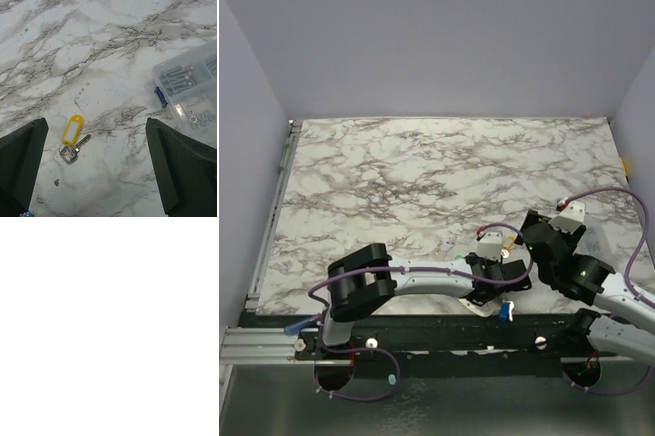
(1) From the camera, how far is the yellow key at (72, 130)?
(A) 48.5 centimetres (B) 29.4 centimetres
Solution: (B) 29.4 centimetres
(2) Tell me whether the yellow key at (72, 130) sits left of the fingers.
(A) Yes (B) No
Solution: (A) Yes
